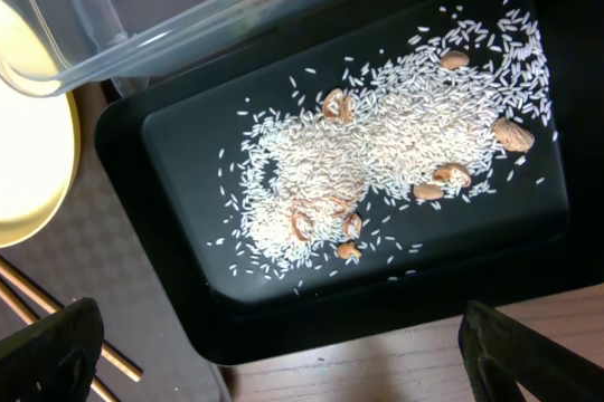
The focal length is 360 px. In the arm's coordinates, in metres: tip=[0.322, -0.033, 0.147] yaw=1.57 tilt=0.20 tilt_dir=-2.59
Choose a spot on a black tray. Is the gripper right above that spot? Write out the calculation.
Black tray: at (527, 245)
Where the gripper would land: (301, 193)
Offset right in the image ≈ 0.150 m
Offset up in the image ≈ -0.033 m
Image right, in the arm's axes = (cos(yaw), sin(yaw)) = (cos(1.57), sin(1.57)) = (0.001, 1.000)
Image up, in the arm's axes = (-sin(yaw), cos(yaw)) = (-1.000, 0.001)
Move = offset right · image right + offset up · image up = 0.150 · (0.001, 1.000) + (-0.033) · (-1.000, 0.001) = (0.033, 0.150) m
Goal = tip + move = (0.322, -0.033) + (0.033, 0.150) = (0.355, 0.117) m
Length of the move = √(0.033² + 0.150²) = 0.154 m
Lined up (within 0.02 m)? 0.154 ≥ 0.02, so no
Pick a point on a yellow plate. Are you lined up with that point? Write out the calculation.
Yellow plate: at (0, 134)
Where the gripper would land: (301, 193)
Offset right in the image ≈ -0.218 m
Offset up in the image ≈ 0.037 m
Image right, in the arm's axes = (cos(yaw), sin(yaw)) = (cos(1.57), sin(1.57)) = (0.001, 1.000)
Image up, in the arm's axes = (-sin(yaw), cos(yaw)) = (-1.000, 0.001)
Move = offset right · image right + offset up · image up = -0.218 · (0.001, 1.000) + 0.037 · (-1.000, 0.001) = (-0.037, -0.218) m
Goal = tip + move = (0.322, -0.033) + (-0.037, -0.218) = (0.285, -0.251) m
Length of the move = √((-0.037)² + (-0.218)²) = 0.221 m
Lined up (within 0.02 m)? 0.221 ≥ 0.02, so no
